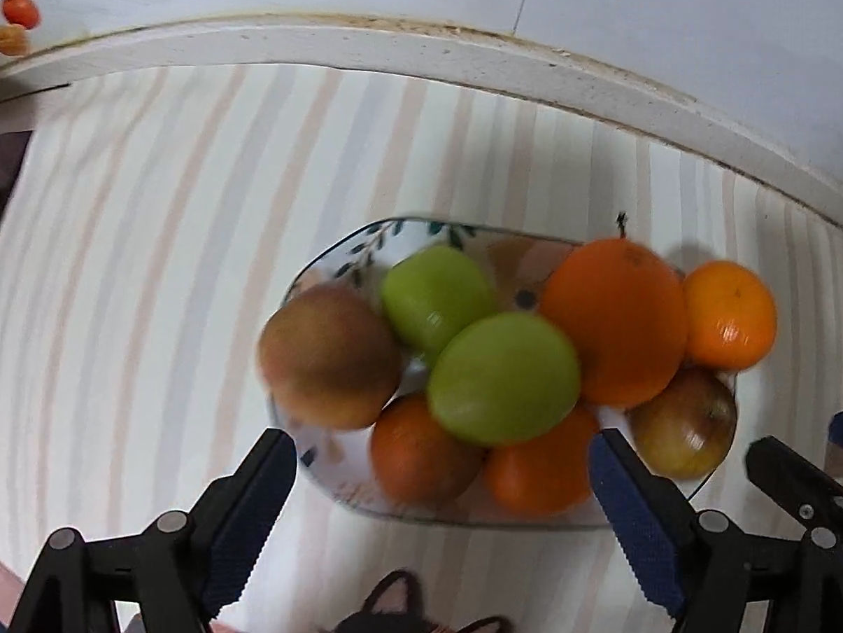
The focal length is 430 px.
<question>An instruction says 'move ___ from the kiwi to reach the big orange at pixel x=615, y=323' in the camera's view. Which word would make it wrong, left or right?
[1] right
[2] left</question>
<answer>[2] left</answer>
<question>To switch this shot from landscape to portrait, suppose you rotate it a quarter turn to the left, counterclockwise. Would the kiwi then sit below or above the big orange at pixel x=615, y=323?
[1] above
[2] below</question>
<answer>[2] below</answer>
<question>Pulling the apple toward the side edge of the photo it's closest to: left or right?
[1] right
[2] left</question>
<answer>[1] right</answer>
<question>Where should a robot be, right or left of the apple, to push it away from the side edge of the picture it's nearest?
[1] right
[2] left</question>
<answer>[1] right</answer>
